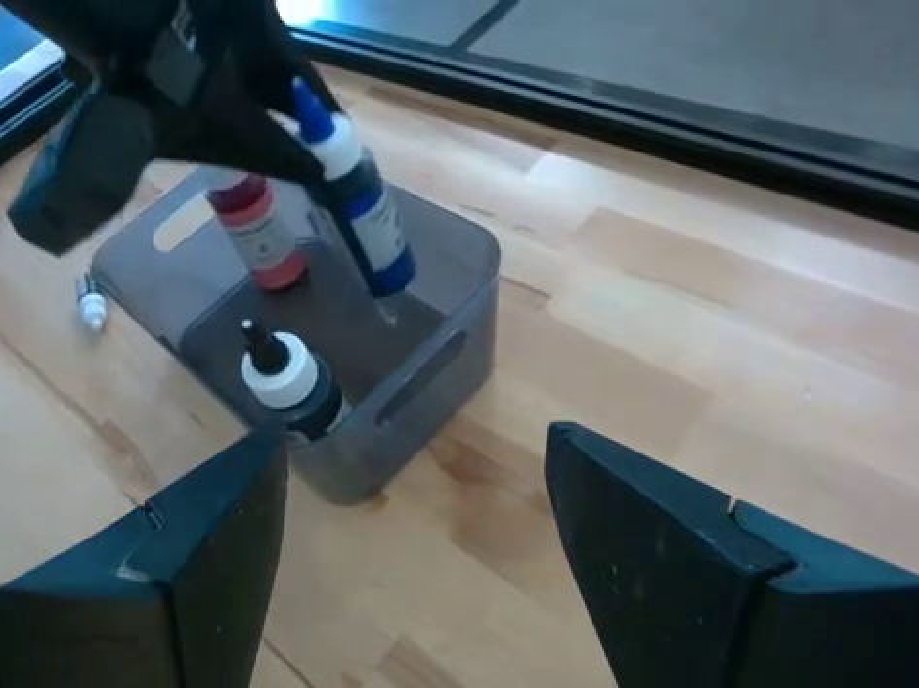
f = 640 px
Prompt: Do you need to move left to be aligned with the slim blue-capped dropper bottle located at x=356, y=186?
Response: yes

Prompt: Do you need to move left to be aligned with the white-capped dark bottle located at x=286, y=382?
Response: yes

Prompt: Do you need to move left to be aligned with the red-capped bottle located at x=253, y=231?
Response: yes

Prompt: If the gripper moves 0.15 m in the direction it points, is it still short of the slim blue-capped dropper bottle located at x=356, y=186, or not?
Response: yes

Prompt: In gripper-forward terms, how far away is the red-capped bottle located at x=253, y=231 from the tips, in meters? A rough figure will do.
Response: 0.27 m

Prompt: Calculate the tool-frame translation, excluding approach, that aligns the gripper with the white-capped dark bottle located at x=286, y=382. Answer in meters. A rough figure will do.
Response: 0.04 m left, 0.04 m down

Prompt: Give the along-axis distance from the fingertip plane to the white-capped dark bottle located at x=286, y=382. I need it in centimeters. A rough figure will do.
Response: 13 cm

